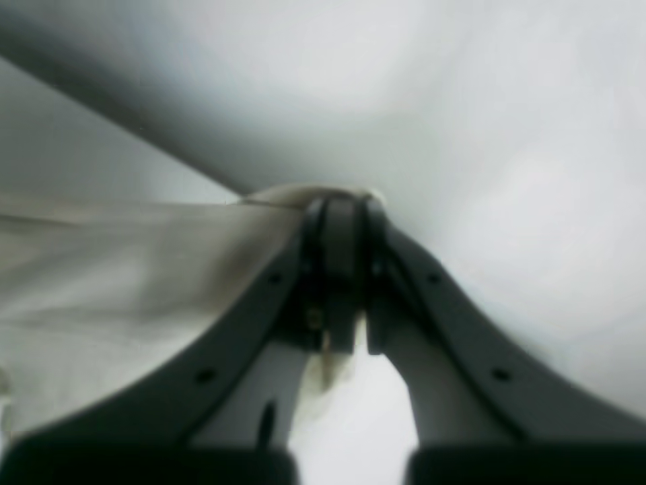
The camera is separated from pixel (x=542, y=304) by 65.5 cm.
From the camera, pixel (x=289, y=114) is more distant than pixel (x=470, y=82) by 16.4 cm.
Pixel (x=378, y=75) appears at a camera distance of 48.5 cm.
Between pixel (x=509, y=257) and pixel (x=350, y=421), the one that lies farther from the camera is pixel (x=509, y=257).
